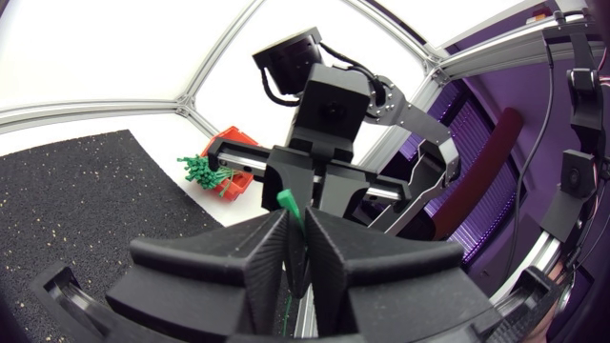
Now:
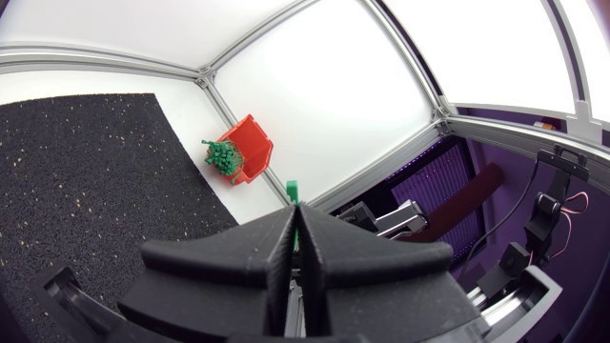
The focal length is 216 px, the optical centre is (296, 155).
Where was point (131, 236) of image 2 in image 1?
[105, 262]
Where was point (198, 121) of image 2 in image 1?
[182, 146]
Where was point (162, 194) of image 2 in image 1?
[141, 219]
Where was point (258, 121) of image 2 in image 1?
[245, 131]
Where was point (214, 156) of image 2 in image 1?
[193, 171]
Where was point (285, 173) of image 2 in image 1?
hidden
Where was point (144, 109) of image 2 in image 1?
[118, 144]
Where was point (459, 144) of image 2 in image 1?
[469, 100]
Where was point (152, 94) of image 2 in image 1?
[127, 130]
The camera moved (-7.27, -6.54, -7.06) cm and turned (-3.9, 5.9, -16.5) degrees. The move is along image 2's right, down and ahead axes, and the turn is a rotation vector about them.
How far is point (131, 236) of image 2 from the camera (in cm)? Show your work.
Match in image 1: (105, 262)
Lens distortion: too large to triangulate
Depth by eye: about 23.3 cm
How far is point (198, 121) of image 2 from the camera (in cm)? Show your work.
Match in image 1: (182, 146)
Lens distortion: too large to triangulate
Depth by eye: about 64.2 cm
